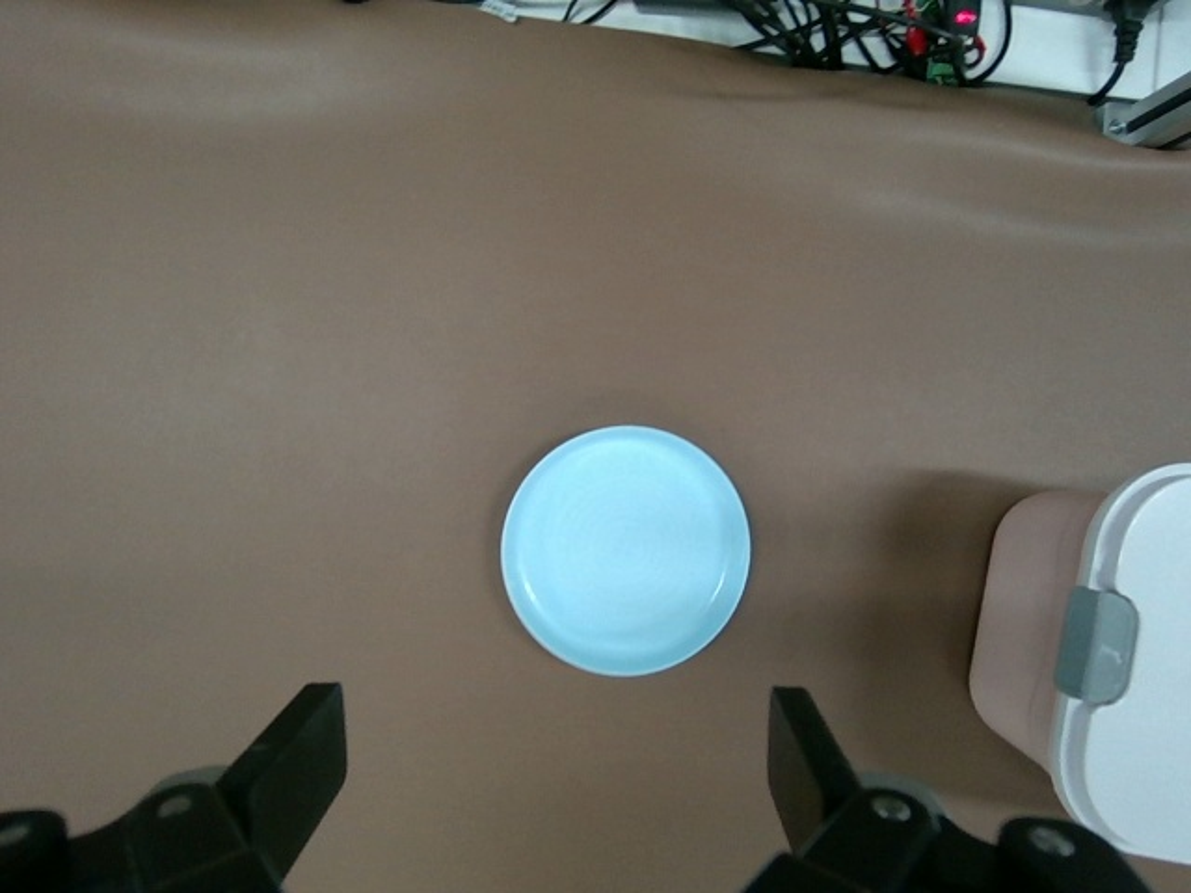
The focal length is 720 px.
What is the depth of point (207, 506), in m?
0.534
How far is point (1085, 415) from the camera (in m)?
0.582
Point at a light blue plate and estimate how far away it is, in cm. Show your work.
Position in the image: (626, 525)
Endpoints: (626, 426), (626, 674)
Apparent span = 674 - 426 = 248 px
Real span: about 18.6 cm
Depth = focal length * real span / apparent span = 720 * 18.6 / 248 = 54.0 cm
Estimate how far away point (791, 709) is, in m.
0.137
